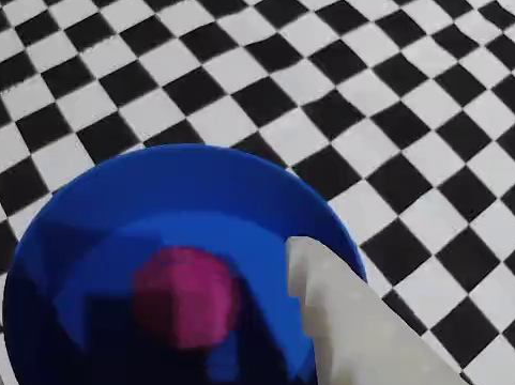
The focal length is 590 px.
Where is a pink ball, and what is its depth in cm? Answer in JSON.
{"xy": [186, 303], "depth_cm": 18.0}
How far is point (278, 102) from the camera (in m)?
0.242
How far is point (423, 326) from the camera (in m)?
0.187
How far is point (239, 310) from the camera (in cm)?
19.1
